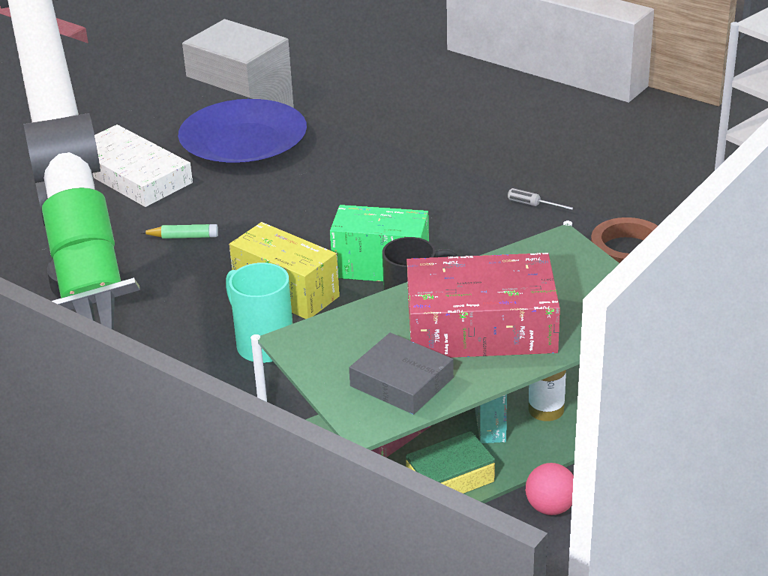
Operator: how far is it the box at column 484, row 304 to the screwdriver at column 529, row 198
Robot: About 0.57 meters apart.
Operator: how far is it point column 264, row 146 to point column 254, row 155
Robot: About 0.03 meters apart.
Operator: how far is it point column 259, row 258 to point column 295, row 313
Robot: About 0.09 meters apart.
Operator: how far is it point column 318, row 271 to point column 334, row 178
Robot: About 0.34 meters apart.
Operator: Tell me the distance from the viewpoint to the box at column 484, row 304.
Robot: 1.59 meters or so.
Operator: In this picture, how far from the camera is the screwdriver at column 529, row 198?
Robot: It's 2.14 meters away.
